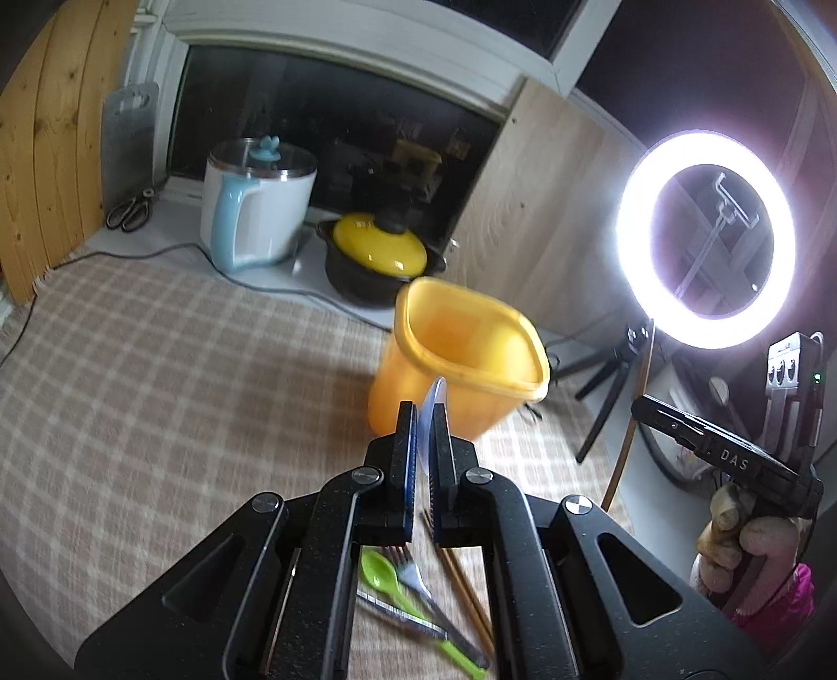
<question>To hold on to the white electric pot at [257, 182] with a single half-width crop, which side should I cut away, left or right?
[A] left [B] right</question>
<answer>[B]</answer>
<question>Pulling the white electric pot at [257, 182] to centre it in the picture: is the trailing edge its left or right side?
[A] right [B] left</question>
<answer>[B]</answer>
